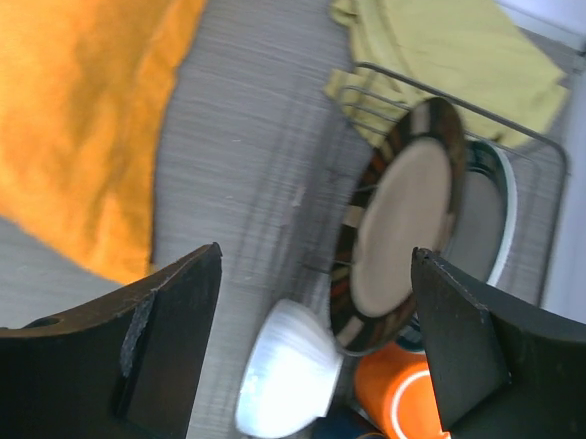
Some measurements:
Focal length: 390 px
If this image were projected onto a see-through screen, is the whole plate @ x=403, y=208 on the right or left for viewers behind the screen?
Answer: Left
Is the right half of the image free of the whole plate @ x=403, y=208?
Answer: No
